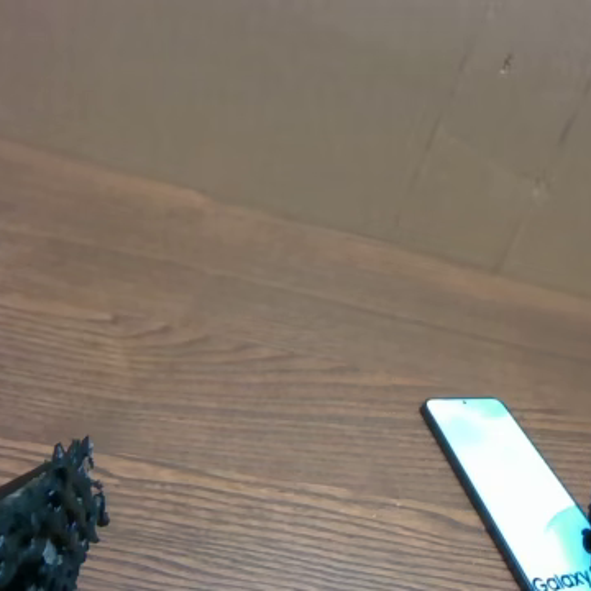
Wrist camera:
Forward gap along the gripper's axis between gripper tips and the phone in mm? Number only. 169
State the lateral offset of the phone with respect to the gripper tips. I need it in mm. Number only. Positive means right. 118
